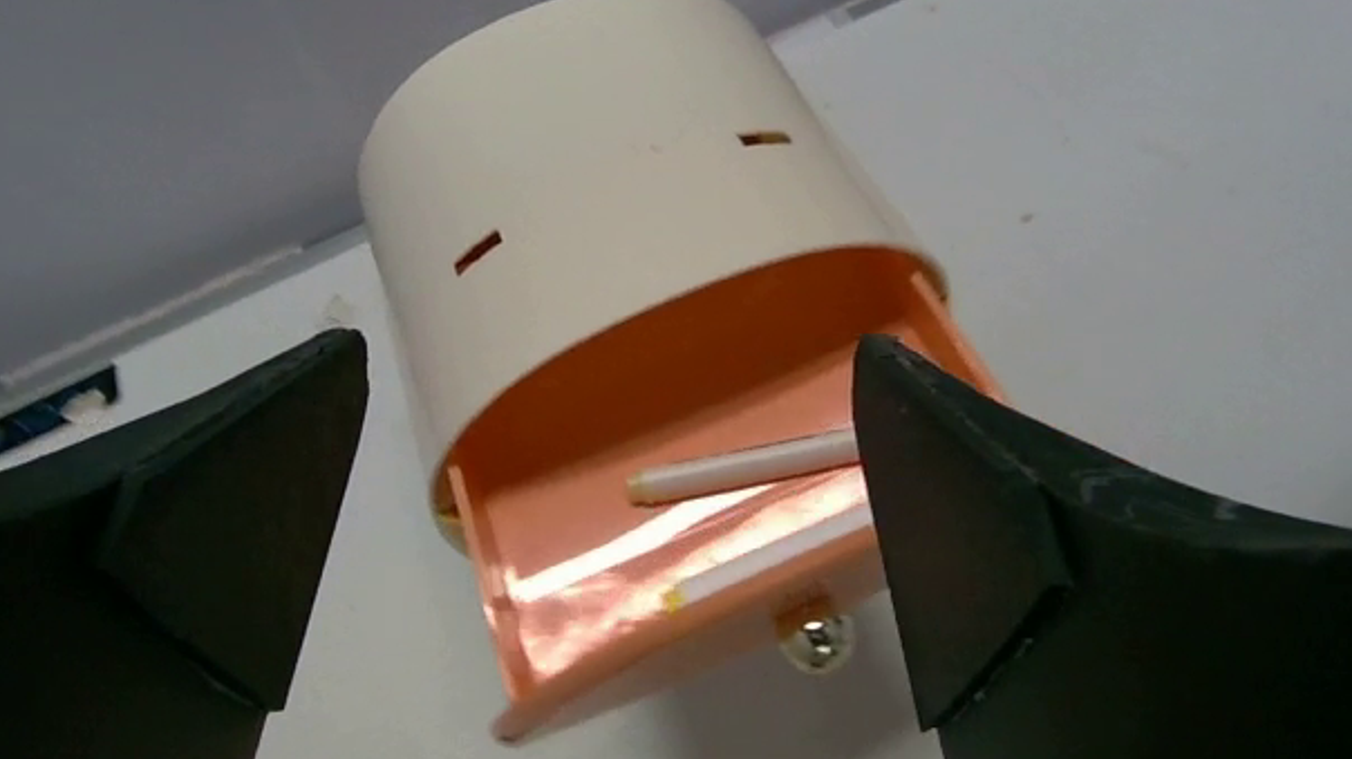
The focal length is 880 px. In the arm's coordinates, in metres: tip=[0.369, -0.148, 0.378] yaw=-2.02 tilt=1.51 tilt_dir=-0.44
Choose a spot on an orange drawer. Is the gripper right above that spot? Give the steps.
Orange drawer: pixel (587, 419)
Going straight down, the gripper lands at: (695, 707)
Error right in the image ≈ -0.031 m
Error up in the image ≈ 0.072 m
Image right, in the arm's axes = (cos(yaw), sin(yaw)) = (cos(-2.02), sin(-2.02)) = (-0.434, -0.901)
Image up, in the arm's axes = (-sin(yaw), cos(yaw)) = (0.901, -0.434)
Move = error right * image right + error up * image up = -0.031 * (-0.434, -0.901) + 0.072 * (0.901, -0.434) = (0.078, -0.003) m
New position = tip + move = (0.369, -0.148) + (0.078, -0.003) = (0.447, -0.151) m
Distance to move = sqrt(0.078^2 + (-0.003)^2) = 0.078 m
Lined up (within 0.02 m)? 0.078 >= 0.02, so no
